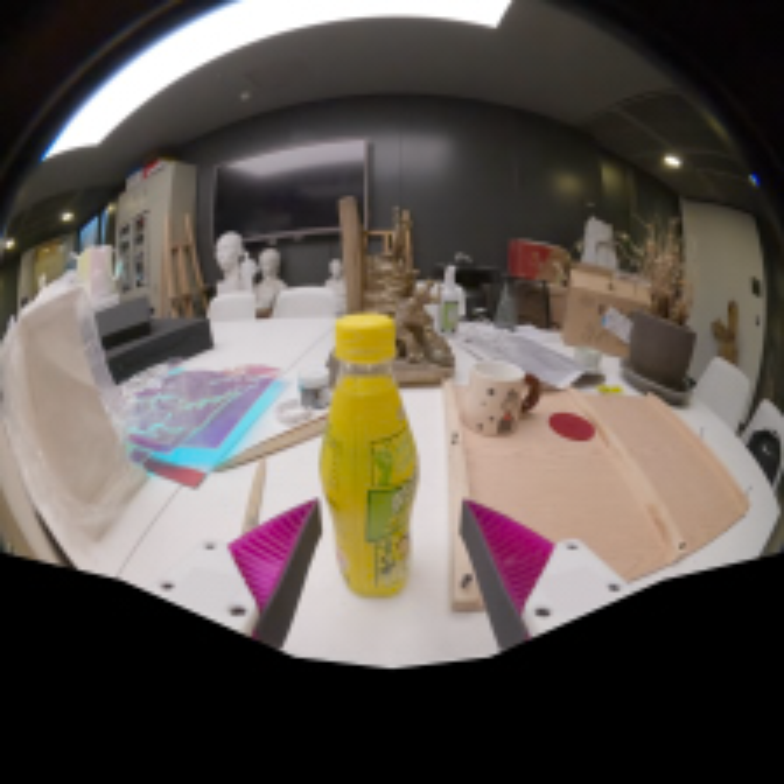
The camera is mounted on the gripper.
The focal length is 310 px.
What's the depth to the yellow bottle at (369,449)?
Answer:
157 millimeters.
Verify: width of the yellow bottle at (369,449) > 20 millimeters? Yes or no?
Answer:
Yes.
